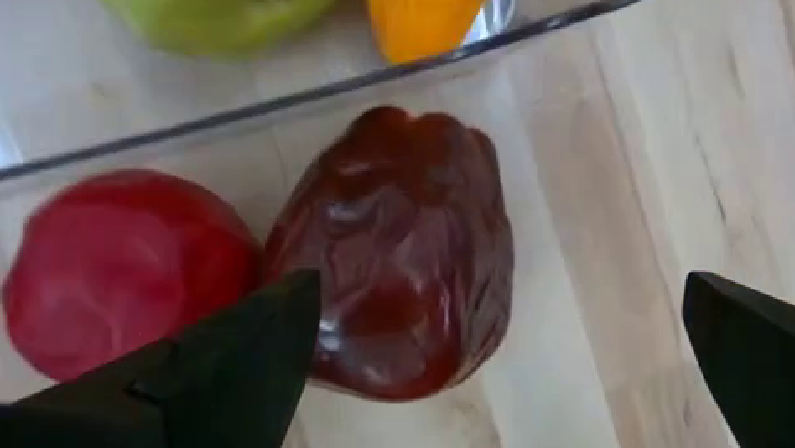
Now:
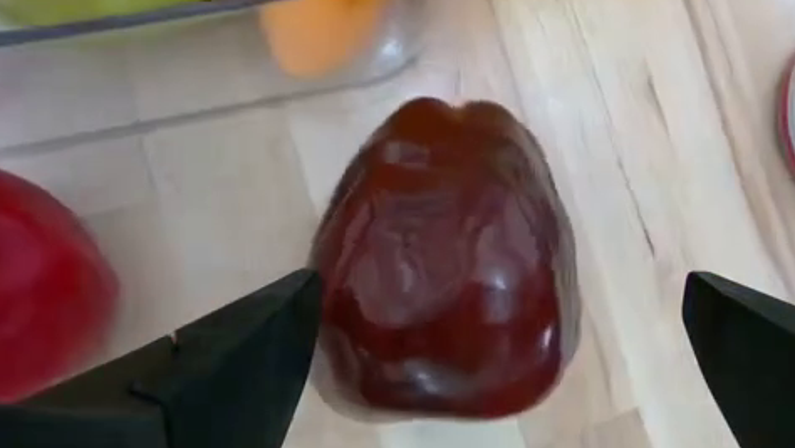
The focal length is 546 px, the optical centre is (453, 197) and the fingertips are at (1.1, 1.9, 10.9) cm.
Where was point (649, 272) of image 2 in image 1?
[721, 237]
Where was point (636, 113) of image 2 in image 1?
[715, 85]
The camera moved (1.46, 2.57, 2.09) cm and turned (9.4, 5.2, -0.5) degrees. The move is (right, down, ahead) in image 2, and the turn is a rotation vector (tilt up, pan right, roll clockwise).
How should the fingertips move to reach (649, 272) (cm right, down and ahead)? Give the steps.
Match in image 1: (721, 237)
Lens distortion: small
With the camera's turn undone = (721, 237) rotated by (-9.4, -5.2, 0.5) degrees = (667, 328)
Shift in y = 328 - 272 = 56 px
Pixels from centre = 328 - 197 = 131 px
Depth = (focal length * move down - pixels from centre * move ahead) / shift = (546 * 2.57 - 131 * 2.09) / 56 = (1403.22 - 273.79) / 56 = 1129.43 / 56 = 20.2 cm
Right of the camera = (x - centre x) * depth / focal length = (649 - 453) * 20.2 / 546 = 7.3 cm
Down from the camera = (y - centre y) * depth / focal length = (272 - 197) * 20.2 / 546 = 2.8 cm
From the fingertips = (right, down, depth) - fingertips = (7.3, 2.8, 20.2) - (1.1, 1.9, 10.9) = (6.2, 0.9, 9.3) cm
Would the fingertips close on that exact spot? no
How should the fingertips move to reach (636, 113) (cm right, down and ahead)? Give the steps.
Match in image 1: (715, 85)
Lens distortion: small
With the camera's turn undone = (715, 85) rotated by (-9.4, -5.2, 0.5) degrees = (653, 181)
Shift in y = 181 - 113 = 68 px
Pixels from centre = 181 - 197 = -16 px
Depth = (focal length * move down - pixels from centre * move ahead) / shift = (546 * 2.57 - (-16) * 2.09) / 68 = (1403.22 - (-33.44)) / 68 = 1436.66 / 68 = 21.1 cm
Right of the camera = (x - centre x) * depth / focal length = (636 - 453) * 21.1 / 546 = 7.1 cm
Down from the camera = (y - centre y) * depth / focal length = (113 - 197) * 21.1 / 546 = -3.2 cm
From the fingertips = (right, down, depth) - fingertips = (7.1, -3.2, 21.1) - (1.1, 1.9, 10.9) = (6.0, -5.1, 10.2) cm
Would the fingertips close on that exact spot? no
